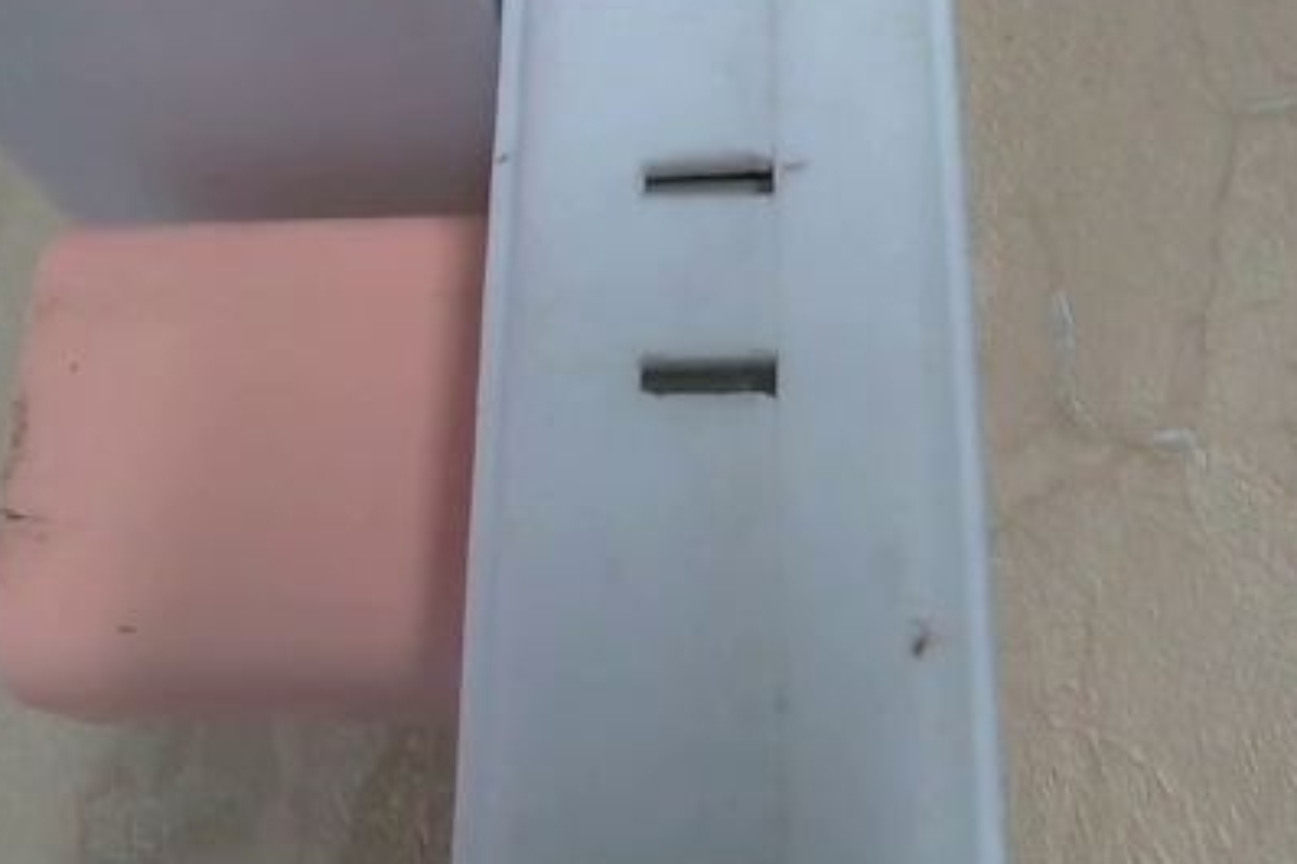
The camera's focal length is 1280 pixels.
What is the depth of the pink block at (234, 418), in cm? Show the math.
Physical span ≈ 4.1 cm
Opposite edges: (234, 226), (234, 715)
Span in pixels = 715 − 226 = 489 px
Distance = focal length × physical span ÷ span in pixels = 1280 × 4.1 ÷ 489 = 10.7 cm
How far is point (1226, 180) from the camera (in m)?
0.16
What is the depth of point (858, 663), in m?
0.07
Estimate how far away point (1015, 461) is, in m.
0.16
